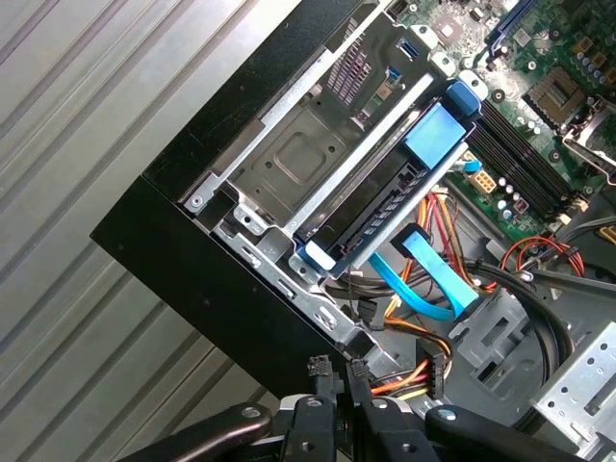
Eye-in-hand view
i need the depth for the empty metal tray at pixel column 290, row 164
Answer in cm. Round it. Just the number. 34
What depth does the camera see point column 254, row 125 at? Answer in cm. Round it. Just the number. 17
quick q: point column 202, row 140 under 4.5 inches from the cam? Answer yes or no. no
